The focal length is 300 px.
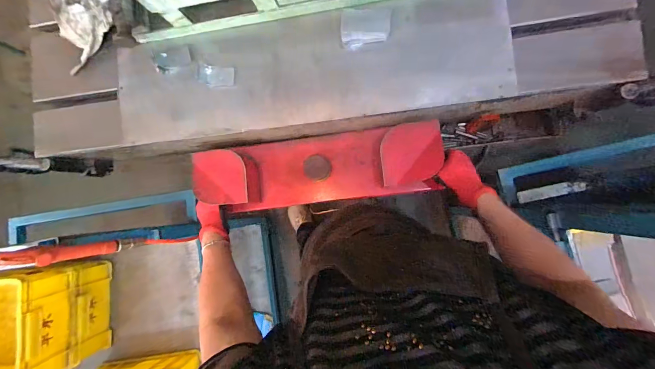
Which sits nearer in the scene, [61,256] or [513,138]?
[61,256]

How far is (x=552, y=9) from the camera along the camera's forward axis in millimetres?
675

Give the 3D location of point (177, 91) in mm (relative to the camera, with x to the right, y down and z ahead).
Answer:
(-326, -202, 650)

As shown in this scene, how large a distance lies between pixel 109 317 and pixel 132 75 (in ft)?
2.290

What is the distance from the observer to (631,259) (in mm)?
680

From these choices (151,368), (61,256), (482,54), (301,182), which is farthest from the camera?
(151,368)

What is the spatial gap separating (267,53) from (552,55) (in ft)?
2.150

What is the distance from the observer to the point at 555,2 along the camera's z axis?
668 mm

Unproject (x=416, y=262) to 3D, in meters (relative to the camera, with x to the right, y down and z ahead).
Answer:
(0.091, 0.079, 0.305)

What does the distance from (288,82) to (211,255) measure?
370 mm

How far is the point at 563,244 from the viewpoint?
568 mm

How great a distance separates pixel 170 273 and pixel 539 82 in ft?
3.663

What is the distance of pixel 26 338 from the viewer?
650 millimetres

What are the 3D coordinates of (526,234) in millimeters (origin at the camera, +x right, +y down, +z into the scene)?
(293, 73, 442)

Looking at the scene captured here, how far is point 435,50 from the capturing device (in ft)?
1.930

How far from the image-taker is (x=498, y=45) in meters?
0.553

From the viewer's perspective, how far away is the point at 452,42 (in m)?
0.572

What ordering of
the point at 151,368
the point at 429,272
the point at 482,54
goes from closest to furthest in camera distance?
the point at 429,272
the point at 482,54
the point at 151,368

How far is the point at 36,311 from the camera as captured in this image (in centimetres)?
68.0

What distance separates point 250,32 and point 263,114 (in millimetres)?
159

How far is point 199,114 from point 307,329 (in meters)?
0.541

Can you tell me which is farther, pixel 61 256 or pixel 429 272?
pixel 61 256

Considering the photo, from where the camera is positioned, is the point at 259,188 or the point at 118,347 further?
the point at 118,347
